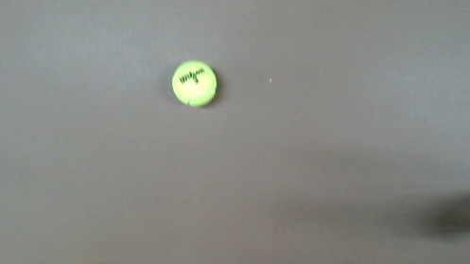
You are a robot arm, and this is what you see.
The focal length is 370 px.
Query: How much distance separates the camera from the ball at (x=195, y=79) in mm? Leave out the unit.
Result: 551
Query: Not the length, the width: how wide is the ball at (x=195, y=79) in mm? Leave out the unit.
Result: 67
